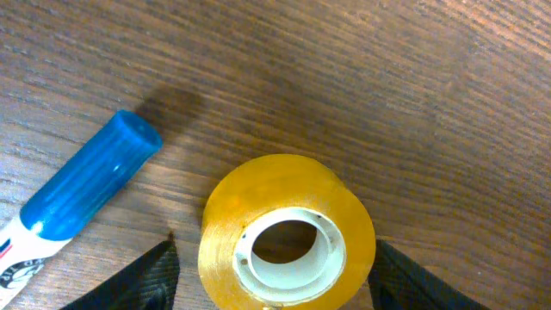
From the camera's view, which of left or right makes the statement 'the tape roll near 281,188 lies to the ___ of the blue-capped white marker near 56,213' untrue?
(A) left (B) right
A
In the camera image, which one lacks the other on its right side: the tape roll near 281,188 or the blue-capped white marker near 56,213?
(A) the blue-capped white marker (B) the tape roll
B
